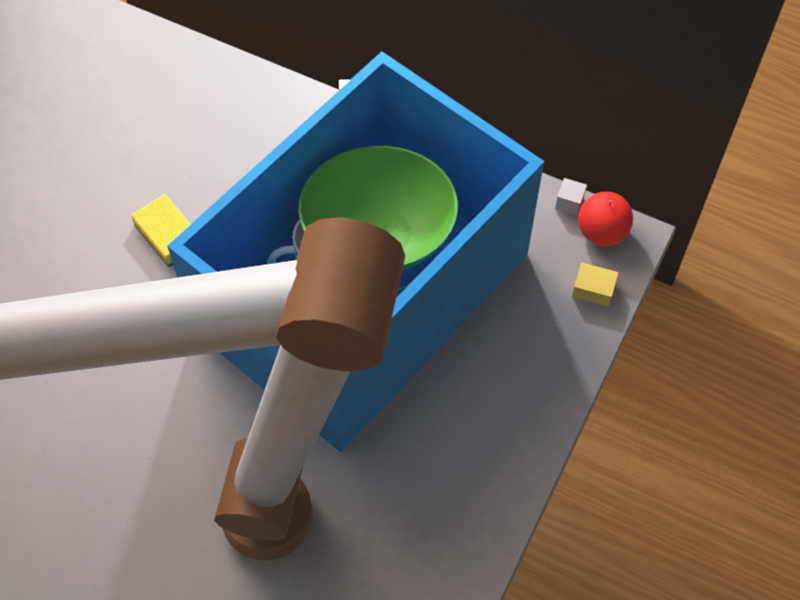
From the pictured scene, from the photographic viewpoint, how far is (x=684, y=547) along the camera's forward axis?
7.098 feet

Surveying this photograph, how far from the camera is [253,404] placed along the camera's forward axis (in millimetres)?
1593

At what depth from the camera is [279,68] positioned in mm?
1853

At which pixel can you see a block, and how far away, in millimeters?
(570, 197), 1706 millimeters

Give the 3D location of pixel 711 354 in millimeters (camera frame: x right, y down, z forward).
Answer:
(584, 102, 2342)

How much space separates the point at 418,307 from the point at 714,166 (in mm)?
816

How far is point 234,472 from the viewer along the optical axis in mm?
1414

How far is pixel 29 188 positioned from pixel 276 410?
2.525 feet

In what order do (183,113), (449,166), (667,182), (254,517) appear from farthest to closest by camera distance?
(667,182), (183,113), (449,166), (254,517)

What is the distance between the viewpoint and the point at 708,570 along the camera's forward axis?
2144mm

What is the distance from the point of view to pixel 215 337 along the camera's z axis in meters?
0.99

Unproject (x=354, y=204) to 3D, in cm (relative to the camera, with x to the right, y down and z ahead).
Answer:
(-5.9, -12.3, 161.2)

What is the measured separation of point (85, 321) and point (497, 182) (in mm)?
709

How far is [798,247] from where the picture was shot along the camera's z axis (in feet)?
8.05

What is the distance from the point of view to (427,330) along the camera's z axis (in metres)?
1.54

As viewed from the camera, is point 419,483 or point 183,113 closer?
point 419,483

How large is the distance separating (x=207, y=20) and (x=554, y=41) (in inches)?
29.82

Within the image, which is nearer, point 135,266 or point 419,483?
point 419,483
